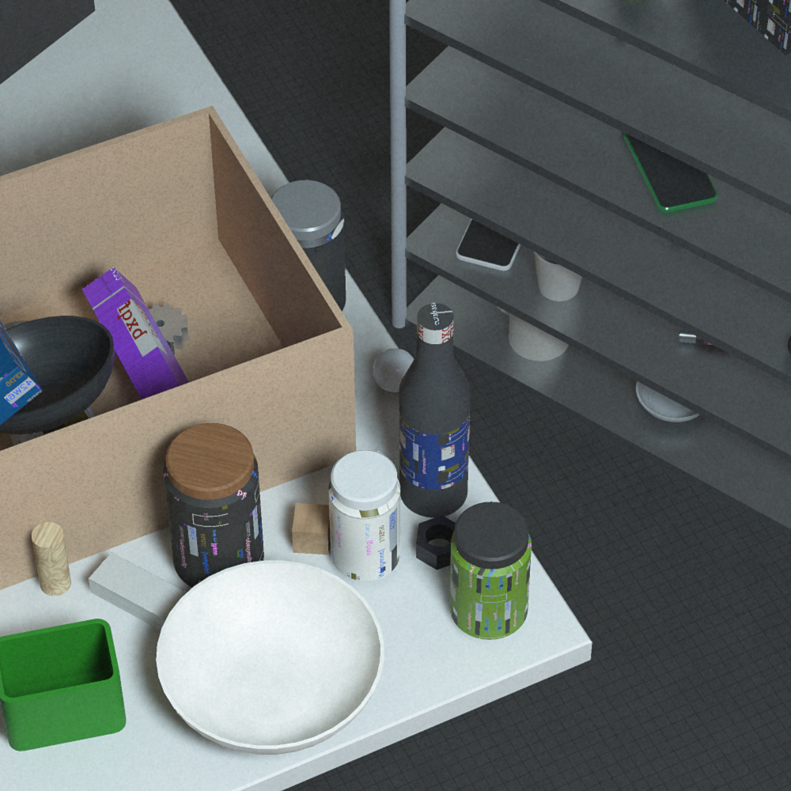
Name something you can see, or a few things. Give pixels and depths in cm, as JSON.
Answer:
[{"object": "jar", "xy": [365, 516], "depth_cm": 229.9}, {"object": "ball", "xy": [391, 369], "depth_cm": 248.0}]

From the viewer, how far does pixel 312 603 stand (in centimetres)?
232.9

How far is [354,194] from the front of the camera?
3.946m

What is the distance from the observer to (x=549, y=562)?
3.529 metres

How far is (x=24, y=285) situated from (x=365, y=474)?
1.435 feet

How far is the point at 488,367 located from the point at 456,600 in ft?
4.704

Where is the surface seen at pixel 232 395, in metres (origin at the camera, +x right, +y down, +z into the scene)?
(-0.136, 0.000, 2.322)

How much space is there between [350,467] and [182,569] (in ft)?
0.571

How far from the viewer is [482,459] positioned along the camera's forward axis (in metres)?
3.636

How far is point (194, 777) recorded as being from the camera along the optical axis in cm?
224.9

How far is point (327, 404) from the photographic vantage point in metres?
2.389

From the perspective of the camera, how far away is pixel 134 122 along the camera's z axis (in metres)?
2.734

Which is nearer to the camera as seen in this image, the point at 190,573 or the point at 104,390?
the point at 190,573

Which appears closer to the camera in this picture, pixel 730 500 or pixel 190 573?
pixel 190 573

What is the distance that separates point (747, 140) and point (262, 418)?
3.418ft

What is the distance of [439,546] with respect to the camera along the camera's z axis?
2372 millimetres

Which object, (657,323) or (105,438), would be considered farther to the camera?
(657,323)

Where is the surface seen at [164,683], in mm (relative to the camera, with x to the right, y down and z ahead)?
(-188, 233, 2244)
